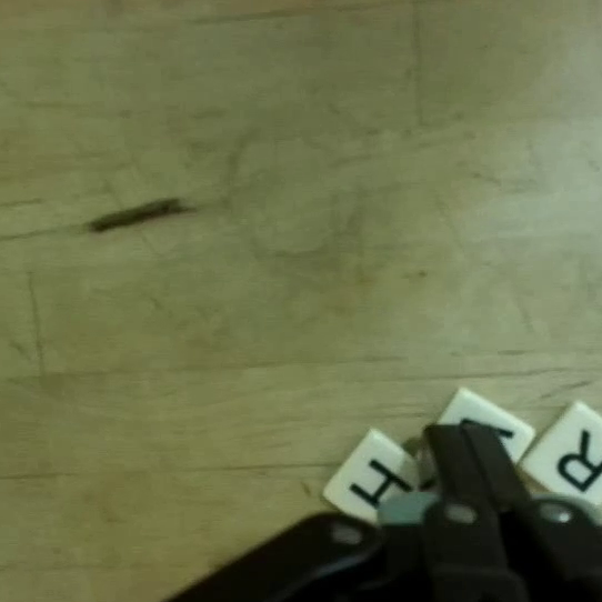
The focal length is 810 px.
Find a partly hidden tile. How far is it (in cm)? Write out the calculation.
Pixel: (472, 409)
Edges: (449, 405), (529, 444)
Span in the image = √((529 - 449)² + (444 - 405)²) = 89 px
Real span ≈ 1.9 cm
Distance from the camera = focal length · real span / span in the image = 810 · 1.9 / 89 = 17.3 cm
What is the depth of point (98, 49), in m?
0.167
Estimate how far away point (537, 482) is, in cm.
17.8
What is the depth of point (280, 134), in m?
0.167
